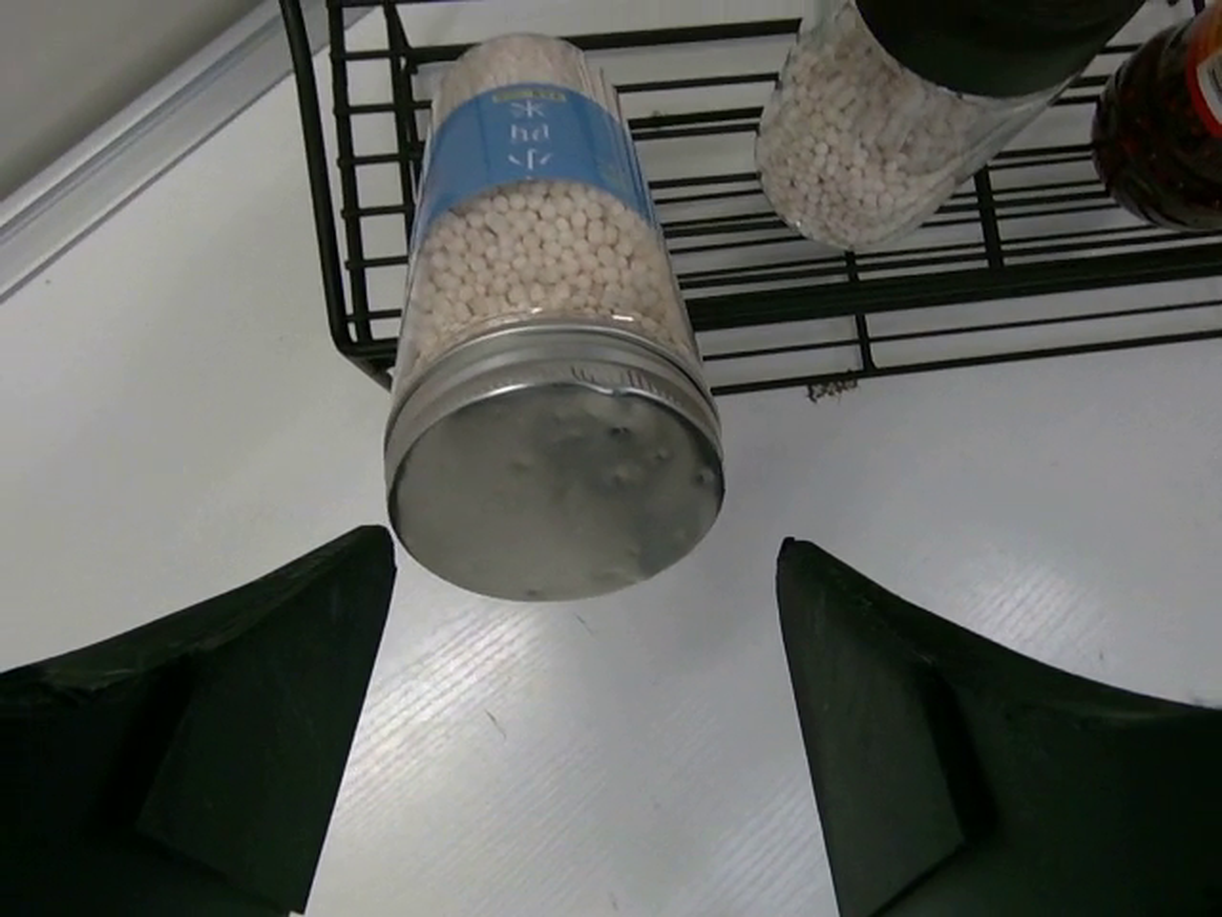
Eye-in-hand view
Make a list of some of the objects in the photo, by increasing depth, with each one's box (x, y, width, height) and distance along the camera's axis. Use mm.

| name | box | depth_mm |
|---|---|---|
| clear jar with silver lid | [386, 34, 338, 566] | 115 |
| clear jar with black lid | [756, 0, 386, 250] | 177 |
| dark red glass jar | [1092, 4, 130, 227] | 225 |
| black wire rack | [281, 0, 941, 395] | 399 |

